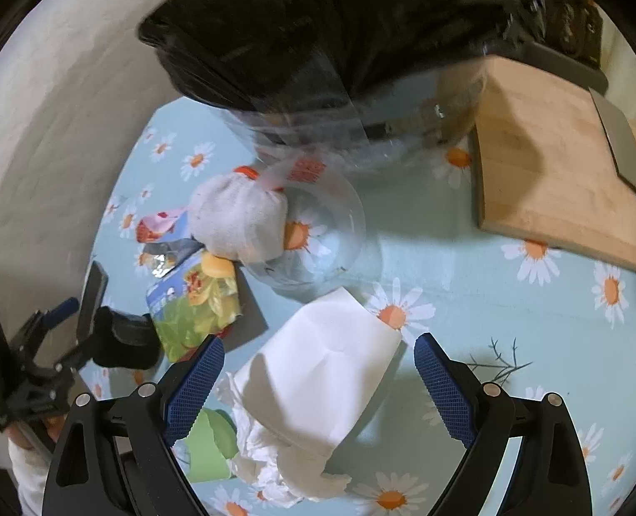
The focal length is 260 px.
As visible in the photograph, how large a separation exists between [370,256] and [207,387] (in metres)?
0.143

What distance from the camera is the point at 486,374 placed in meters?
0.138

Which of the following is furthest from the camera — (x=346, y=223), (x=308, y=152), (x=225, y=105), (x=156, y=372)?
(x=156, y=372)

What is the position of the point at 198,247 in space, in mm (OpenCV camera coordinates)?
(-113, -11, 223)

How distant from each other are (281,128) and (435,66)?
86 mm

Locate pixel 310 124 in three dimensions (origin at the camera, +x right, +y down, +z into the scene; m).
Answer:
(-0.003, -0.068, 0.118)

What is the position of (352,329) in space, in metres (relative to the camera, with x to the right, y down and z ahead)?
(0.018, 0.038, 0.131)

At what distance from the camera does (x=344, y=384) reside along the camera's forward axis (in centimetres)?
12.8

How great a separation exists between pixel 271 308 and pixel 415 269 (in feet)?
0.381

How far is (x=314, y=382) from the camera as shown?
0.129m

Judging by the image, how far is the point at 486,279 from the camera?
0.514 feet

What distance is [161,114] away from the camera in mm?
407

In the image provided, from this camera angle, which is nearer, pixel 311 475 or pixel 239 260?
pixel 311 475

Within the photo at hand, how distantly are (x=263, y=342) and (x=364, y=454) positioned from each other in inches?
4.76

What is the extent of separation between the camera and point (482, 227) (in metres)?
0.163

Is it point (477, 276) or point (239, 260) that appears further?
point (239, 260)

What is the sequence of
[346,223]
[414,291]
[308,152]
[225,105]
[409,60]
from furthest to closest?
[346,223] > [414,291] > [308,152] > [225,105] > [409,60]

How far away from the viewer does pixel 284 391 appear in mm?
127

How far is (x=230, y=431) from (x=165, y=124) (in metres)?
0.506

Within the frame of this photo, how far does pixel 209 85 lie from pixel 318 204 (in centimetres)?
13.6

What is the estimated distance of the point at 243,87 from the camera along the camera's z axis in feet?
0.317

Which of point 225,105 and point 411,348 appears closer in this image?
point 225,105

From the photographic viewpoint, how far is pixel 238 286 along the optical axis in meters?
0.219
